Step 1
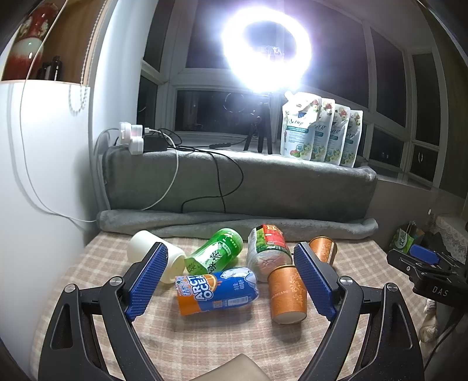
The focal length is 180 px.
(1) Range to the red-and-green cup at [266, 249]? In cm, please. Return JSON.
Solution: {"value_cm": 29.0}
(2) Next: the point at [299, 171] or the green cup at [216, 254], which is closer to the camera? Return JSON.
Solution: {"value": "green cup at [216, 254]"}
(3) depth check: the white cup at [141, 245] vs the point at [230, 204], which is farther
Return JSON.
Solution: {"value": "point at [230, 204]"}
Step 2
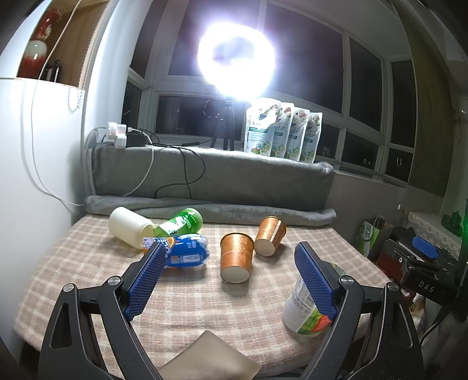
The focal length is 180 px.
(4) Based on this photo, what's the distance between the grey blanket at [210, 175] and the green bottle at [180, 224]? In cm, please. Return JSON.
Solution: {"value_cm": 18.9}
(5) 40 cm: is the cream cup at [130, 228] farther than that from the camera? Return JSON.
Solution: {"value": false}
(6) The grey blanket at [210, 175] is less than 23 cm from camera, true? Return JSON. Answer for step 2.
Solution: {"value": false}
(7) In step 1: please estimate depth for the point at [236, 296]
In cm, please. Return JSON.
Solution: {"value_cm": 23.1}
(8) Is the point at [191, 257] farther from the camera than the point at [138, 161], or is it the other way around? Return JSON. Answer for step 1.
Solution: {"value": "point at [138, 161]"}
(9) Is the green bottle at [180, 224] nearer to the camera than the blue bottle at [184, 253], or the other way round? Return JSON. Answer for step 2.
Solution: {"value": "blue bottle"}
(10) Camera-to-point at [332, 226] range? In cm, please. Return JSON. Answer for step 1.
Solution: {"value_cm": 43.7}
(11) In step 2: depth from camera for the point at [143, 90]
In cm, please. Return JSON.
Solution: {"value_cm": 96.2}
